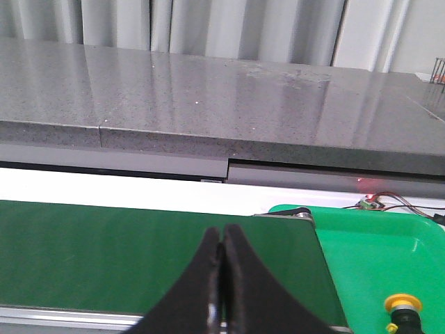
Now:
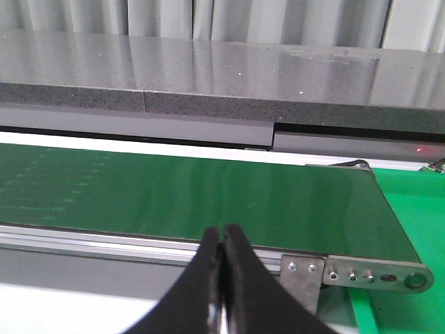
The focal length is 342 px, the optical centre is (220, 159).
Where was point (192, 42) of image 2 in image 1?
[150, 56]
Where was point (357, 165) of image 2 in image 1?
[301, 214]
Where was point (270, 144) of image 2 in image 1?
[225, 176]
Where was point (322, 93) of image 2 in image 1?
[273, 129]
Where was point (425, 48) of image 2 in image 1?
[371, 66]
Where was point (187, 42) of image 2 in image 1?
[145, 55]
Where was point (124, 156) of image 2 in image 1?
[79, 209]
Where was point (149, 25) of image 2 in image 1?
[105, 33]
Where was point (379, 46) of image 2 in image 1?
[331, 62]
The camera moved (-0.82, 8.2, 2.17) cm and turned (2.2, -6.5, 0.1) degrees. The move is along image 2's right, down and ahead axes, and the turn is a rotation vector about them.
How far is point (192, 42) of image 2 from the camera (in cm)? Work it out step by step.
Match in image 1: (150, 56)
Lens distortion: small
With the camera's turn undone = (150, 56) rotated by (-2.2, 6.5, -0.1) degrees = (190, 72)
Shift in y = 72 - 42 = 30 px
Pixels from centre = 72 - 159 = -87 px
Depth = (focal length * move down - pixels from centre * move ahead) / shift = (342 * 8.2 - (-87) * 2.17) / 30 = (2804.4 - (-188.79)) / 30 = 2993.19 / 30 = 99.8 cm
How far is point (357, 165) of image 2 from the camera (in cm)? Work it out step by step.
Match in image 1: (301, 214)
Lens distortion: small
With the camera's turn undone = (301, 214) rotated by (-2.2, 6.5, -0.1) degrees = (344, 230)
Shift in y = 230 - 165 = 65 px
Pixels from centre = 230 - 159 = 71 px
Depth = (focal length * move down - pixels from centre * move ahead) / shift = (342 * 8.2 - 71 * 2.17) / 65 = (2804.4 - 154.07) / 65 = 2650.33 / 65 = 40.8 cm
